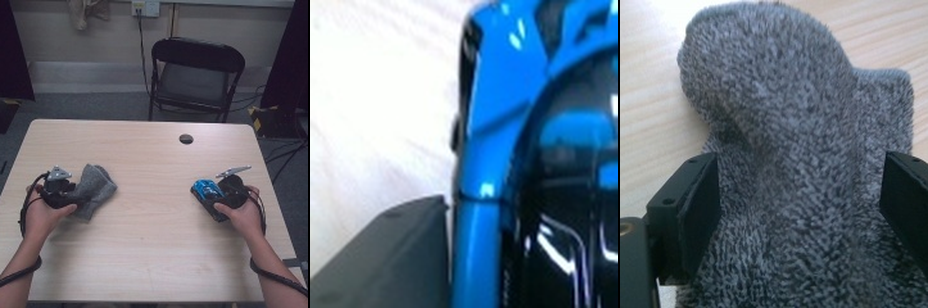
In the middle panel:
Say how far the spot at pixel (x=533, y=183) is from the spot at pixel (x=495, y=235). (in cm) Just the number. 1.0
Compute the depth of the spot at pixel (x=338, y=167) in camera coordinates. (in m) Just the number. 0.137
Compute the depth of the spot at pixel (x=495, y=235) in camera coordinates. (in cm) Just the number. 8.1
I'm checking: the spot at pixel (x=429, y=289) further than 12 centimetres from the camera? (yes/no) no
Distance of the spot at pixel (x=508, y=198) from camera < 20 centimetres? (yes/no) yes
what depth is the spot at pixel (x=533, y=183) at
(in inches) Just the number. 3.2
